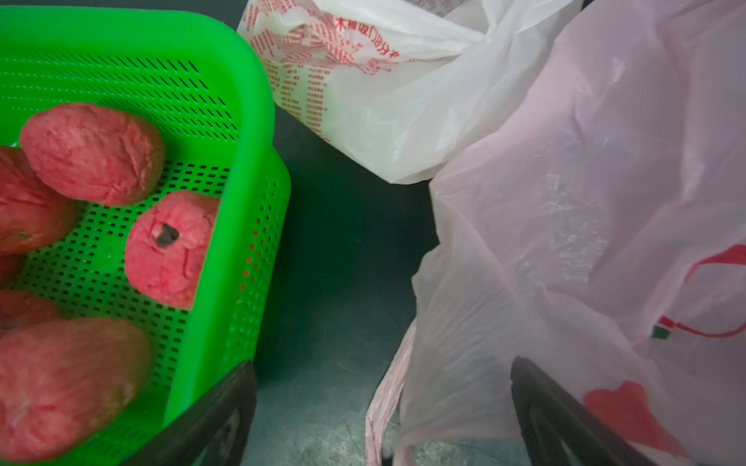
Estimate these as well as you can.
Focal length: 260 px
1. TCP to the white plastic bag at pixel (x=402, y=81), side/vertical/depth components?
0.017 m to the right, 0.093 m up, 0.121 m forward.
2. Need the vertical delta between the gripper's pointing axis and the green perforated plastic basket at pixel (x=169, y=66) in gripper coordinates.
0.101 m up.
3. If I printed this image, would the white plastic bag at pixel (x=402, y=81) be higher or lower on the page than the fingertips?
Higher.
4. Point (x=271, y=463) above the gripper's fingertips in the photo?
No.
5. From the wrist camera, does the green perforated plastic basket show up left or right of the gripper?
Left.
